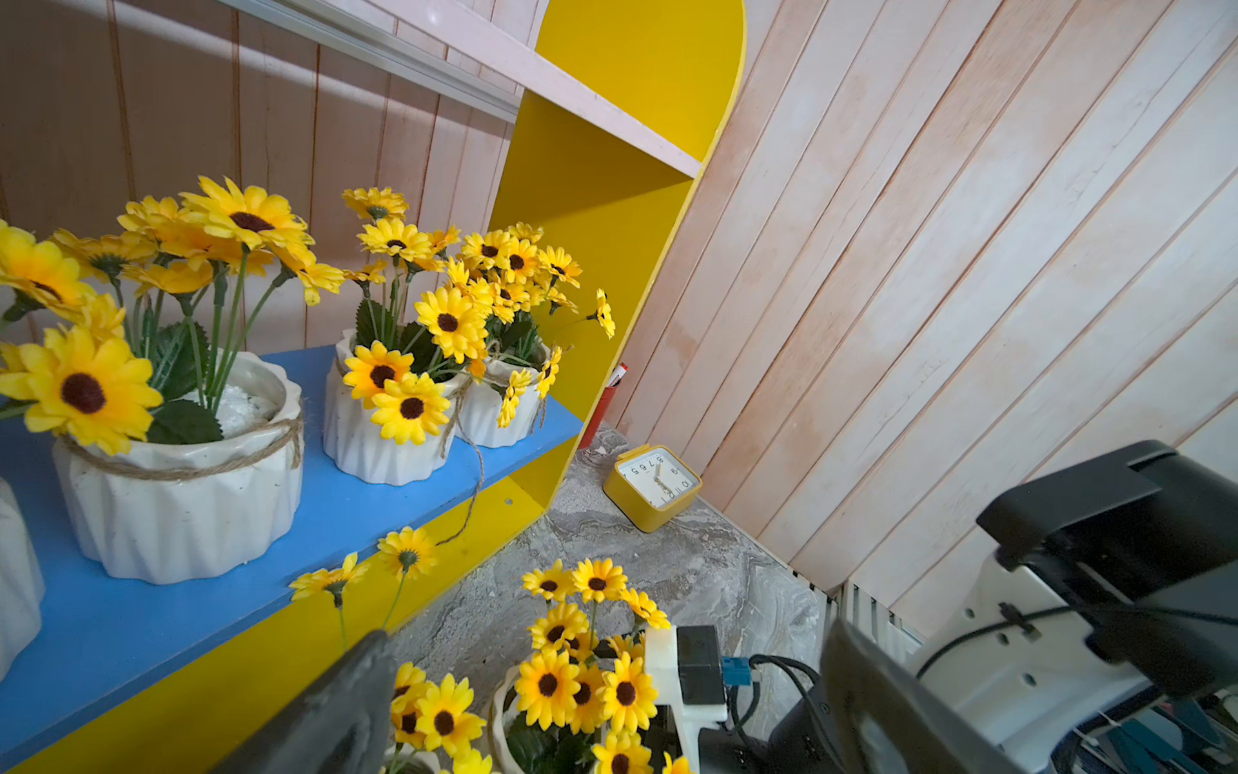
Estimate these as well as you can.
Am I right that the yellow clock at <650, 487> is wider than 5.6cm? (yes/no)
Yes
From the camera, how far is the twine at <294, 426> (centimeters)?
Around 22.3cm
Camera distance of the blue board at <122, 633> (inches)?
Around 7.5in
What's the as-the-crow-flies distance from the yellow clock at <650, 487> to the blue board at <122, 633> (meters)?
Around 0.513m
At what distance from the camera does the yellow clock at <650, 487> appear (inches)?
Around 24.5in
